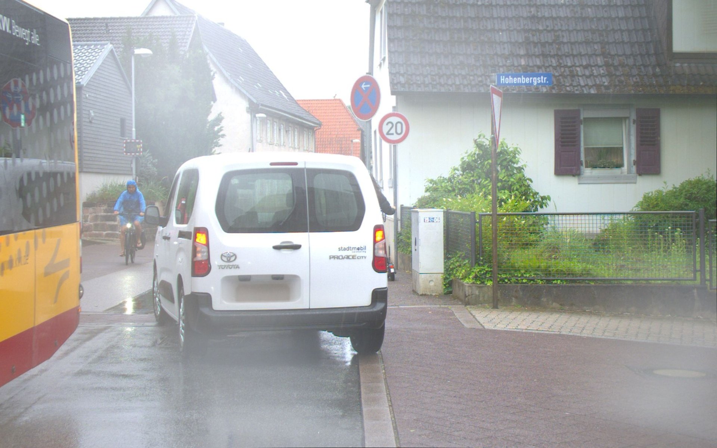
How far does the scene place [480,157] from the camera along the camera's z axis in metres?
23.4

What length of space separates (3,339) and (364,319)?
3.83 meters

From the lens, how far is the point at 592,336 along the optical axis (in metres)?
13.3

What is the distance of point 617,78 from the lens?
80.7 feet

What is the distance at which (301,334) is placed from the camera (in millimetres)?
10545

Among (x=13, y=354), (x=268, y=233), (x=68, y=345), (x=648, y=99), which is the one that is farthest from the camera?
(x=648, y=99)

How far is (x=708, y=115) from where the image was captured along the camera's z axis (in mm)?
24665

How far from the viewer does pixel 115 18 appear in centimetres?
5748

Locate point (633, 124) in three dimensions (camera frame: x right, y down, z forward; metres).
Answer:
(5.40, -1.83, 24.90)

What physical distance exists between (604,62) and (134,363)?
16542 millimetres

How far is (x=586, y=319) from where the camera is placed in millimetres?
14450

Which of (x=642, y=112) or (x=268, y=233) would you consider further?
(x=642, y=112)

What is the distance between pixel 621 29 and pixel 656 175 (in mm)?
3108

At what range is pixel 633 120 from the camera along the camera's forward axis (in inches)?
980

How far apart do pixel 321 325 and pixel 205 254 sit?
1.12 metres

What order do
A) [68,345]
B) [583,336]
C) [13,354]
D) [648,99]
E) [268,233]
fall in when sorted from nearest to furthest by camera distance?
[13,354] → [68,345] → [268,233] → [583,336] → [648,99]

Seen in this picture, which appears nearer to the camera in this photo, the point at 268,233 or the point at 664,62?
the point at 268,233

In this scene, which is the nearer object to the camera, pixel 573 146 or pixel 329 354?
pixel 329 354

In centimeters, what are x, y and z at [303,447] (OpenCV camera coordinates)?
(-44, 188, 1058)

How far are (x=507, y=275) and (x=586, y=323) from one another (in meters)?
1.34

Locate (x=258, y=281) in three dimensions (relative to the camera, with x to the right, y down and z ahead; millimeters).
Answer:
(-799, 506, 10527)

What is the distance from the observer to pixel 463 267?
1667 centimetres

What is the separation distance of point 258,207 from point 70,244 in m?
1.87
